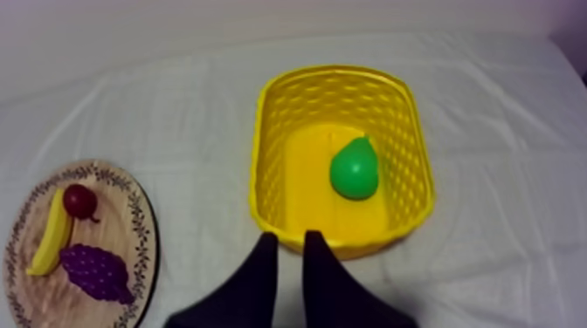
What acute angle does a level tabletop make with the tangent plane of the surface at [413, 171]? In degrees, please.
Roughly 79 degrees
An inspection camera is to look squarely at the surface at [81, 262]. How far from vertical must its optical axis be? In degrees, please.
Roughly 8 degrees
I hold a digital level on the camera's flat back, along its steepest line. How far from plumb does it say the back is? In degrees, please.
Roughly 61 degrees
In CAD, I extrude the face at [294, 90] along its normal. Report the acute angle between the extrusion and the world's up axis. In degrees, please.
Roughly 85 degrees
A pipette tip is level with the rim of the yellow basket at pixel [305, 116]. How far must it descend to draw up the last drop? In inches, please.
Roughly 4.1 in
